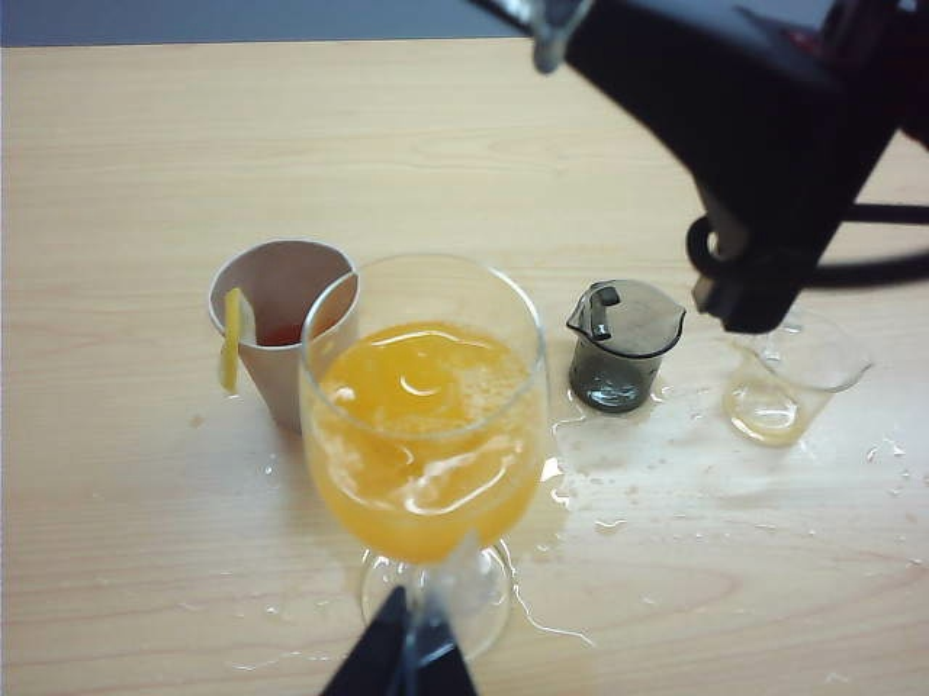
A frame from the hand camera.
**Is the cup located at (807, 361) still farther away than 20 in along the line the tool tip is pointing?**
No

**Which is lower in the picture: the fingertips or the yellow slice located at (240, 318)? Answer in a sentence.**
In the picture, the fingertips appear lower than the yellow slice located at (240, 318).

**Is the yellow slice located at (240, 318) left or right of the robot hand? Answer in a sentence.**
To center on the yellow slice located at (240, 318), the arm must translate left.

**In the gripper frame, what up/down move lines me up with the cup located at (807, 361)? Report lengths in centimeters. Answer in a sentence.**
The up/down move of the end effector in its own frame that lines it up with the cup located at (807, 361) is 13.4 cm down.

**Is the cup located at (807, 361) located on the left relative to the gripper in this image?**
No

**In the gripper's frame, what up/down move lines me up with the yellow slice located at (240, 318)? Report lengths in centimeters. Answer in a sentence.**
The gripper's vertical error to the yellow slice located at (240, 318), expressed in its own frame, is 5.4 cm down.

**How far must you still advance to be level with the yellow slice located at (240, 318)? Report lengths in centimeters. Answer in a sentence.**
Along where the gripper points, the separation between its tips and the yellow slice located at (240, 318) is 20.5 cm.

